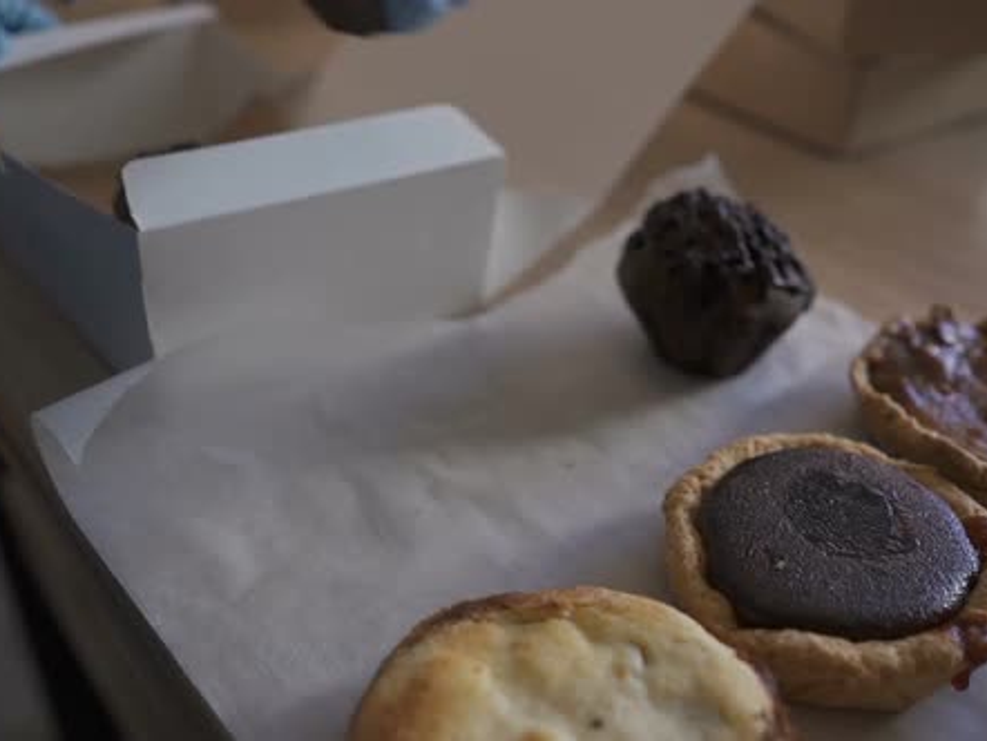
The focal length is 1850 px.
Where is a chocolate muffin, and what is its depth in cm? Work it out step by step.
Pixel: (713, 282)
Edge pixels: (639, 228), (780, 335)
Apparent size = √((780 − 639)² + (335 − 228)²) = 177 px
Physical size ≈ 5.0 cm
Depth = focal length × physical size ÷ apparent size = 1850 × 5.0 ÷ 177 = 52.3 cm
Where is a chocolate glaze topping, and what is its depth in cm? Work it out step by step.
Pixel: (834, 545)
Edge pixels: (697, 521), (976, 572)
Apparent size = √((976 − 697)² + (572 − 521)²) = 284 px
Physical size ≈ 6.9 cm
Depth = focal length × physical size ÷ apparent size = 1850 × 6.9 ÷ 284 = 44.9 cm
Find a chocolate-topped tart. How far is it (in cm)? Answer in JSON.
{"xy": [842, 570], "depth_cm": 44.5}
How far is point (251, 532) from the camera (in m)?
0.48
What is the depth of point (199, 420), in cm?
50.8
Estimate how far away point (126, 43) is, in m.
0.62
